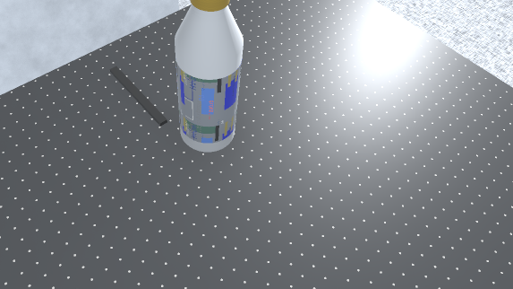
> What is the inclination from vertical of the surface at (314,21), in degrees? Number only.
90
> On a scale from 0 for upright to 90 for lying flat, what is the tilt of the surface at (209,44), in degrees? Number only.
24
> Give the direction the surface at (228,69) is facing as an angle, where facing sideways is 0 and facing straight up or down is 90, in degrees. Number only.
0
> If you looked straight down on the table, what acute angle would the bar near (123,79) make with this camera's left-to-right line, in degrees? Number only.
48
